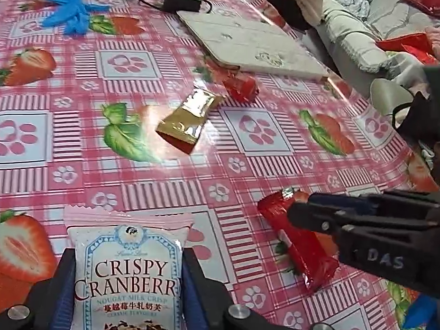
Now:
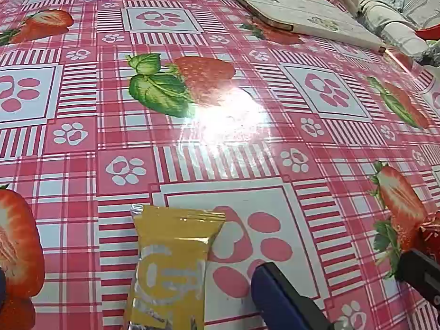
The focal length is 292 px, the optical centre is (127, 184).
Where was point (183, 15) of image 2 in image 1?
[146, 59]
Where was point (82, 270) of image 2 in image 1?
hidden
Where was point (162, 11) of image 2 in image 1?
[129, 55]
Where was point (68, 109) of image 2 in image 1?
[61, 154]
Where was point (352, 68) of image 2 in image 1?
[287, 104]
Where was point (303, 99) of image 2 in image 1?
[234, 141]
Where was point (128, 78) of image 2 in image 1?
[102, 127]
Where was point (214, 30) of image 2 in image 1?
[171, 75]
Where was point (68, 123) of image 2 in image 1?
[62, 166]
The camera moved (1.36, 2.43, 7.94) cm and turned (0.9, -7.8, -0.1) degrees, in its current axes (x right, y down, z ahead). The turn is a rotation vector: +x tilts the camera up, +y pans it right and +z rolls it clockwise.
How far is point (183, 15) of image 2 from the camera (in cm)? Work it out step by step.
Match in image 1: (146, 59)
Lens distortion: too large to triangulate
Estimated depth ≈ 26.9 cm
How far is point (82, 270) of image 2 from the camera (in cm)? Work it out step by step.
Match in image 1: hidden, so can't triangulate
Estimated depth ≈ 11.5 cm
